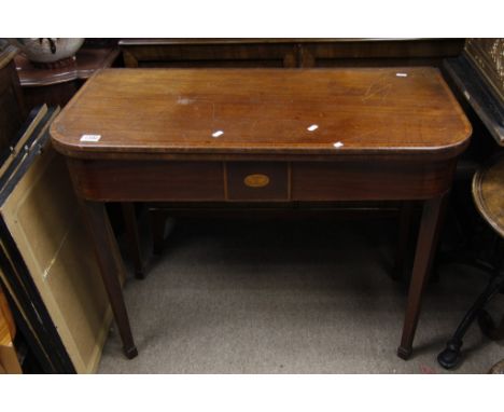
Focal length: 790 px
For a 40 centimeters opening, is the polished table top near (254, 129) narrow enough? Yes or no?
no

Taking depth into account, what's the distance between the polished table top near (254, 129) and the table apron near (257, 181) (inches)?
Straight line: 4.9 inches.

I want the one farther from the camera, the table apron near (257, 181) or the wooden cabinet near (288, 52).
It's the wooden cabinet.

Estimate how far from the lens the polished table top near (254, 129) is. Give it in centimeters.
Approximately 189.4 centimeters.

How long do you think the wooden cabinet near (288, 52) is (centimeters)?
Somewhere around 100.9 centimeters.

